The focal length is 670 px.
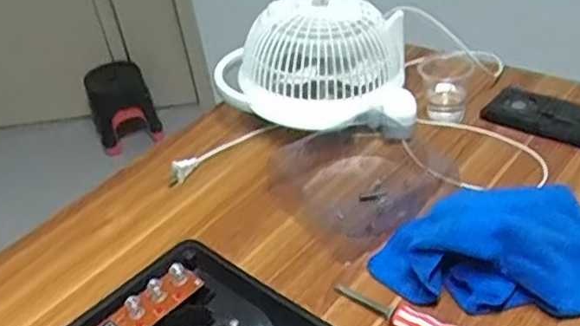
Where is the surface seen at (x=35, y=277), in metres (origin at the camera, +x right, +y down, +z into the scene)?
(-0.282, 0.126, 0.745)

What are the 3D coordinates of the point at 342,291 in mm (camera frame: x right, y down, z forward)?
(52, 127, 658)

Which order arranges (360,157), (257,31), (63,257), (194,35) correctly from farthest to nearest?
1. (194,35)
2. (257,31)
3. (360,157)
4. (63,257)

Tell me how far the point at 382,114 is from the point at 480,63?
229mm

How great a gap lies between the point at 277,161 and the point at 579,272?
1.230 feet

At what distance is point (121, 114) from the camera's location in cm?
240.5

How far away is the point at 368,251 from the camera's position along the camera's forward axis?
708 millimetres

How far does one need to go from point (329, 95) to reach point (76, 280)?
0.39 metres

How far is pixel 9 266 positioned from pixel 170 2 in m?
2.13

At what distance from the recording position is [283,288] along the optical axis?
0.69 meters

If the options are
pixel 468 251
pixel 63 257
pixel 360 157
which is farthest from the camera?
pixel 360 157

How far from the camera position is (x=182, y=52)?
9.304 feet

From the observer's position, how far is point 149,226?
0.81 m

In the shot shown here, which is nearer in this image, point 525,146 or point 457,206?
point 457,206

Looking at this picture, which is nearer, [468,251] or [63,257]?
[468,251]

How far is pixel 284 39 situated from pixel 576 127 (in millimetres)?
388

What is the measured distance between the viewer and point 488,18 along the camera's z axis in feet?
2.63

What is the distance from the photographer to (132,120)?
238.9cm

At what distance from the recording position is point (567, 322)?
1.944ft

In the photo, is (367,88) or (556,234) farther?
(367,88)

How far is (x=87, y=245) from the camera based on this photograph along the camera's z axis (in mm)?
788

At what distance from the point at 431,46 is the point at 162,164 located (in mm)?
452

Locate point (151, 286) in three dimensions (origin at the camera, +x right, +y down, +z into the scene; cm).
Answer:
(-12.8, 11.5, 62.2)
